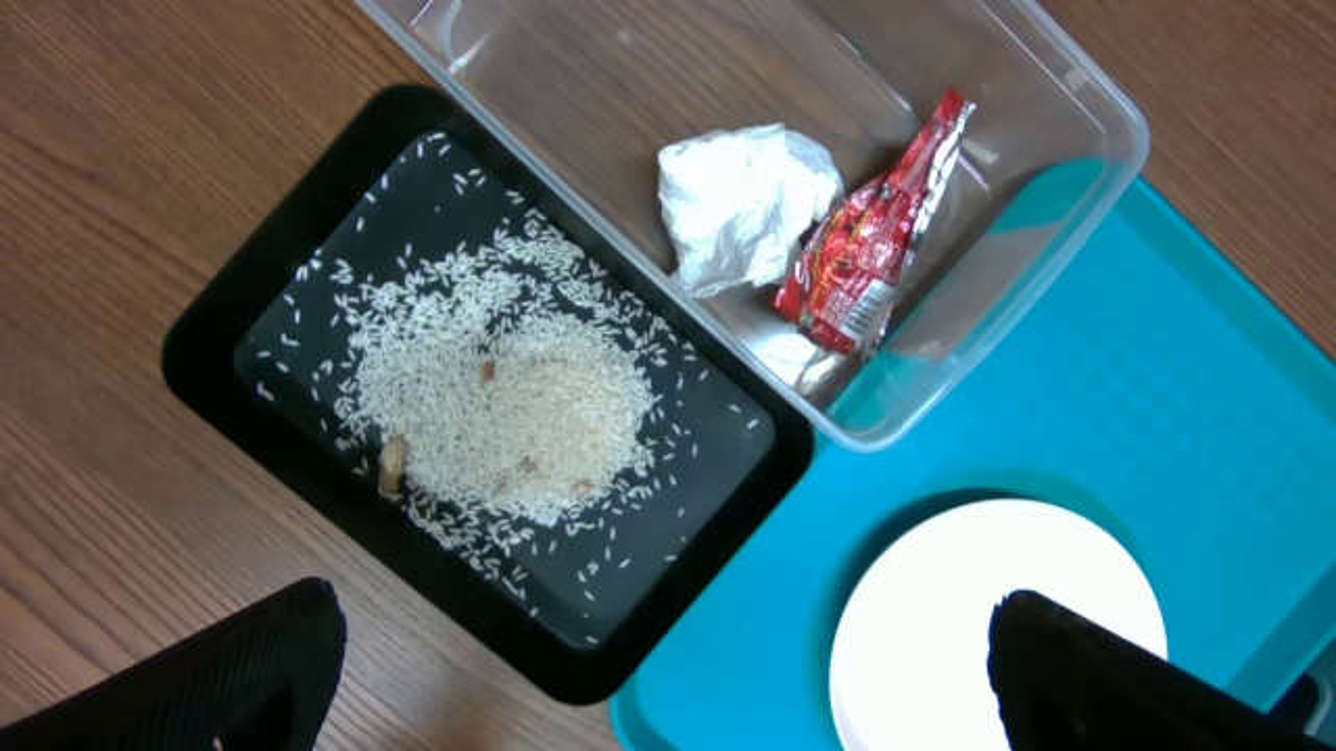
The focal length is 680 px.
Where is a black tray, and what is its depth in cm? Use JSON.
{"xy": [577, 668], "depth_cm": 35.6}
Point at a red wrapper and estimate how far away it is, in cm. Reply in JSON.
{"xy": [838, 293], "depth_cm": 33.8}
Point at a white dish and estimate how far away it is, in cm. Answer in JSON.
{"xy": [990, 549], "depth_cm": 37.4}
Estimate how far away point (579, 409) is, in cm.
35.9
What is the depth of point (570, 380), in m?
0.357
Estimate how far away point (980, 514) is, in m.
0.368
